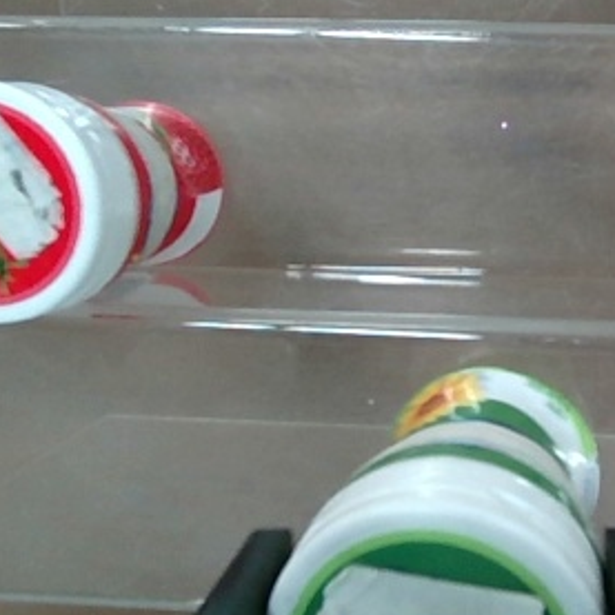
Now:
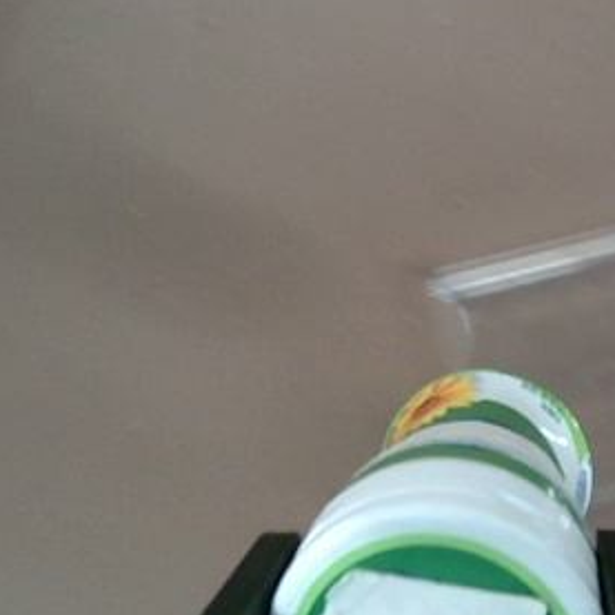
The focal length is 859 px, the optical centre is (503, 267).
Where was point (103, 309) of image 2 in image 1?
out of view
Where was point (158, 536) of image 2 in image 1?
out of view
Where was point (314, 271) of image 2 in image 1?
out of view
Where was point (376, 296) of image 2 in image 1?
out of view
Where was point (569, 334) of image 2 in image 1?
out of view
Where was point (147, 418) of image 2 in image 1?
out of view
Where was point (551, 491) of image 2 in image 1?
moved
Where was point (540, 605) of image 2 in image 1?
moved
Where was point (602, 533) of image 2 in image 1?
on the gripper
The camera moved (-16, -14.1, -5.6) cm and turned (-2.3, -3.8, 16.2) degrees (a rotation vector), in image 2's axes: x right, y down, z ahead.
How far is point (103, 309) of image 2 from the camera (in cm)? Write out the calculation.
Same point in image 1: out of view, so can't triangulate
Depth ≈ 40.9 cm
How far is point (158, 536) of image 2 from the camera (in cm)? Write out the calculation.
Same point in image 1: out of view, so can't triangulate
Depth ≈ 43.1 cm
